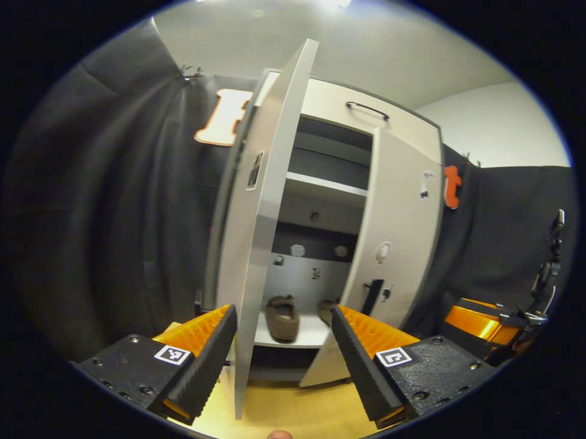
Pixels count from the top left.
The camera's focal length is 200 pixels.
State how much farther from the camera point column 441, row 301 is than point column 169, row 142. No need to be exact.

about 17cm

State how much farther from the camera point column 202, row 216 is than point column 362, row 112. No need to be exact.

about 29cm

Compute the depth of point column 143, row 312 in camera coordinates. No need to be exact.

about 59cm

